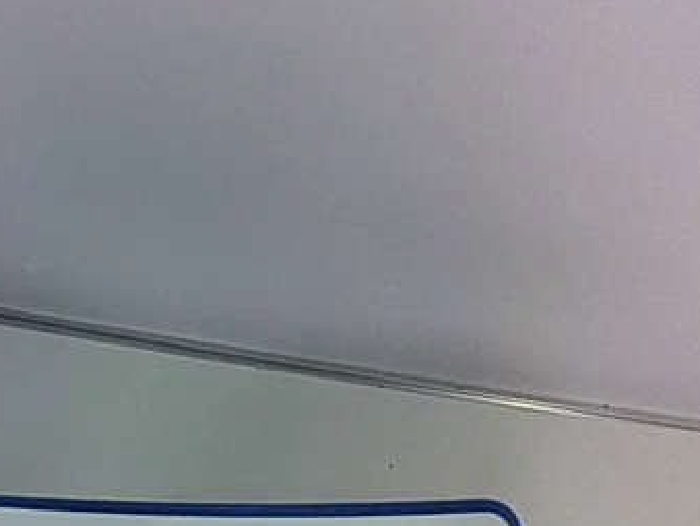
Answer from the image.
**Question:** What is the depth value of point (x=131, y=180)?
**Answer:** It's about 70.8 cm away.

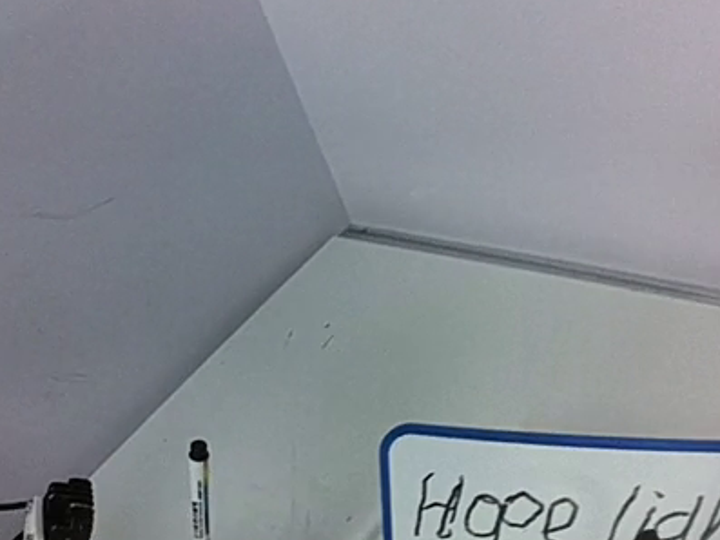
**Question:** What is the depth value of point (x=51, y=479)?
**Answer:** It's about 68.2 cm away.

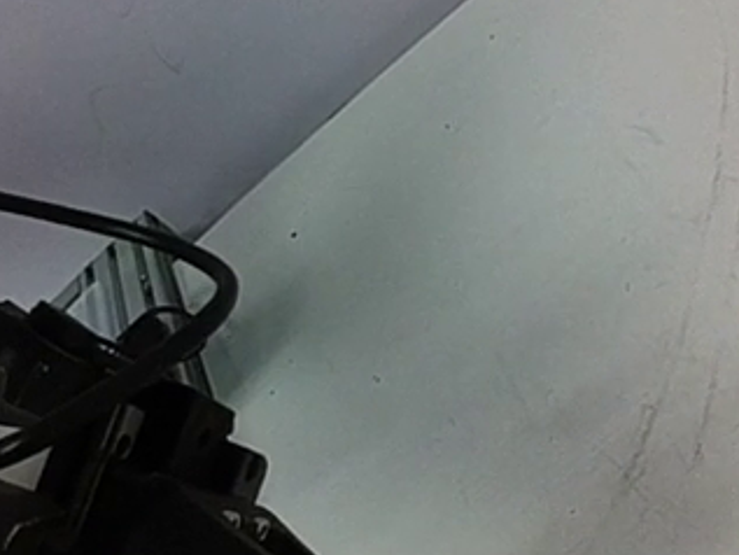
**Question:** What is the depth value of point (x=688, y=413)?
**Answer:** It's about 33.1 cm away.

